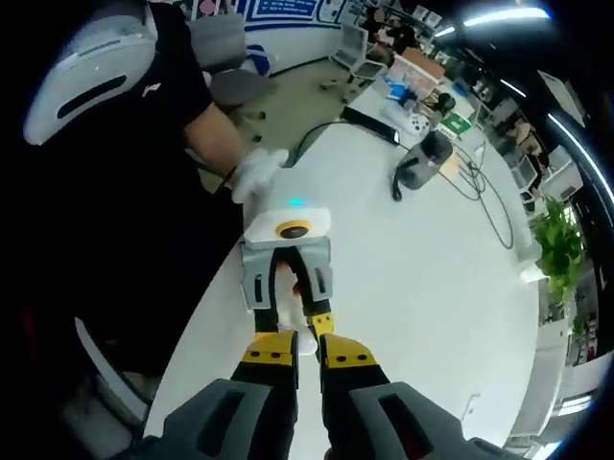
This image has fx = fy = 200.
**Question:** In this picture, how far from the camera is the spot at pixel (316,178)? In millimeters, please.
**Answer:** 330 mm.

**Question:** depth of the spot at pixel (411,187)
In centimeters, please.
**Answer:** Somewhere near 39 cm.

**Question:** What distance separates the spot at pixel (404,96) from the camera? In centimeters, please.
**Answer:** Estimated at 59 cm.

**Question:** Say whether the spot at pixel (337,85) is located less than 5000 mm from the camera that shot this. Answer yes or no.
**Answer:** yes

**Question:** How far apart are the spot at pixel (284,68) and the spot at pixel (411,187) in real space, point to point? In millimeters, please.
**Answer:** About 2779 mm, straight-line.

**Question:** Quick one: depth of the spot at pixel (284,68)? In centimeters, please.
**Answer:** The spot at pixel (284,68) sits about 202 cm away.

